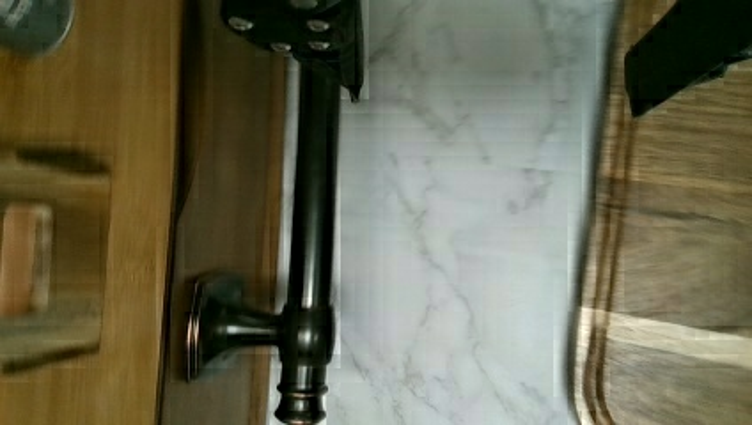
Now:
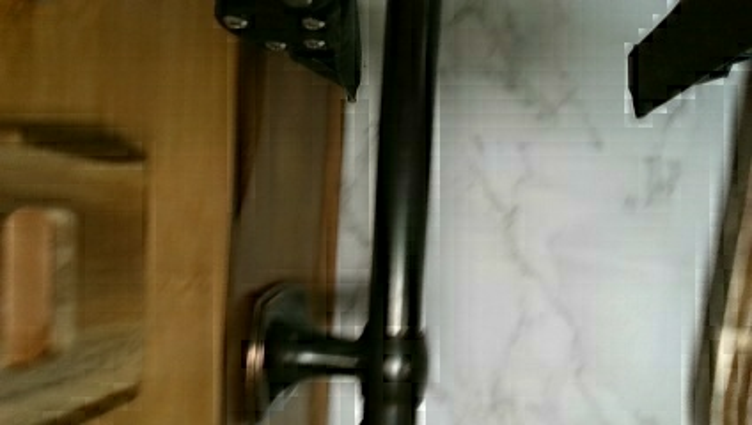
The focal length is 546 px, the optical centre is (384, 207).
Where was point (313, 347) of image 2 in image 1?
[239, 321]
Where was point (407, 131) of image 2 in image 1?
[315, 150]
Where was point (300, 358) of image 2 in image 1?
[229, 329]
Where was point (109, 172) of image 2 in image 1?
[78, 181]
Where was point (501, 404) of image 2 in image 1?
[413, 376]
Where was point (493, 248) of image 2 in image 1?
[406, 246]
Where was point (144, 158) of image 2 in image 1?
[107, 171]
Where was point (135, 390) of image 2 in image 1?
[96, 345]
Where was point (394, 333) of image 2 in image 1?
[307, 308]
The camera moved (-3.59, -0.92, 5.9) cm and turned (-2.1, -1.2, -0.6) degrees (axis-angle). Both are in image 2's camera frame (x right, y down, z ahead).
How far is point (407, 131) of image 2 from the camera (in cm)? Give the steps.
Match in image 1: (315, 150)
Lens distortion: small
Corrected for the turn = (315, 150) rotated by (2.1, 1.2, 0.6) degrees = (327, 129)
Disparity in x = 327 - 407 = -80 px
Pixels from centre = 327 - 384 = -57 px
Depth = (focal length * move right - pixels from centre * move ahead) / disparity = (546 * (-3.59) - (-57) * 5.9) / (-80) = (-1960.14 - (-336.3)) / (-80) = -1623.84 / (-80) = 20.3 cm
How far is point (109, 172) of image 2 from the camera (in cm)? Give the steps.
Match in image 1: (78, 181)
Lens distortion: small
Corrected for the turn = (78, 181) rotated by (2.1, 1.2, 0.6) degrees = (93, 158)
Disparity in x = 93 - 109 = -16 px
Pixels from centre = 93 - 384 = -291 px
Depth = (focal length * move right - pixels from centre * move ahead) / disparity = (546 * (-3.59) - (-291) * 5.9) / (-16) = (-1960.14 - (-1716.9)) / (-16) = -243.24 / (-16) = 15.2 cm
